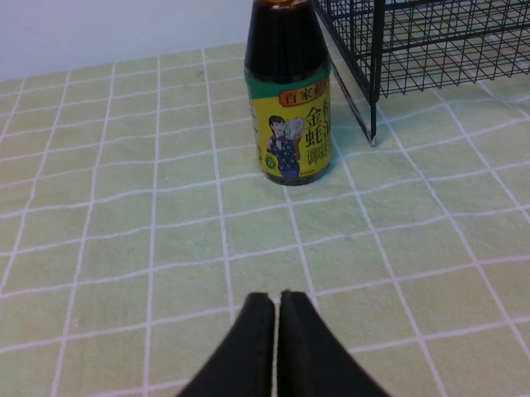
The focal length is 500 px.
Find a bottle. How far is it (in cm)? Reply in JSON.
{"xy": [288, 64], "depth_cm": 30.1}
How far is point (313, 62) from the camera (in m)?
0.305
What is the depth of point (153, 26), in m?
0.528
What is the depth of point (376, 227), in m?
0.323
